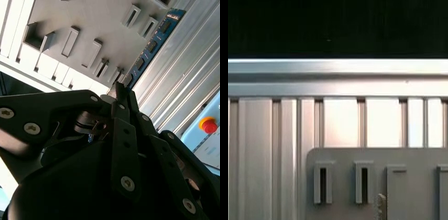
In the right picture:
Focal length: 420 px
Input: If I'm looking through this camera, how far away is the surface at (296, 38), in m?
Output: ~1.227 m.
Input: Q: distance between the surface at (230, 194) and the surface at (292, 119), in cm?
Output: ~9.0 cm.
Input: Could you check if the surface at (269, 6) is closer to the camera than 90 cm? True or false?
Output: False.
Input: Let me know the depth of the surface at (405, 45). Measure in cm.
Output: ~121.5 cm.
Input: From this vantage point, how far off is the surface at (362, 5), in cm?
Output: ~123.8 cm.
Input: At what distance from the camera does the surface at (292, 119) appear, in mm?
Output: ~392 mm.
